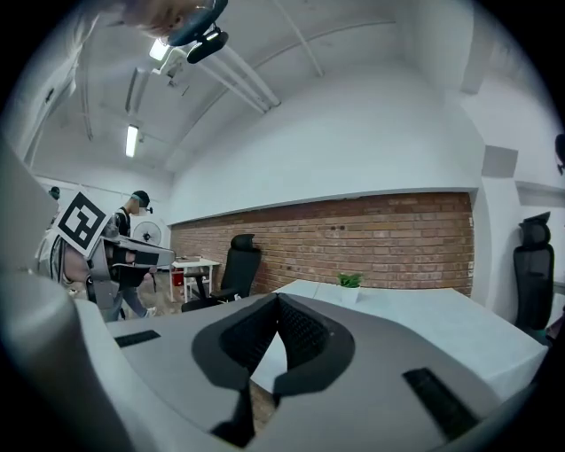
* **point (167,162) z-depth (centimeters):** 278.6
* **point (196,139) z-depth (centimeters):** 221.5
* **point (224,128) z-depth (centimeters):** 194.8
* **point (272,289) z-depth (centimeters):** 122.4
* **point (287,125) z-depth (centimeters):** 122.5
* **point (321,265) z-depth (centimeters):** 102.8
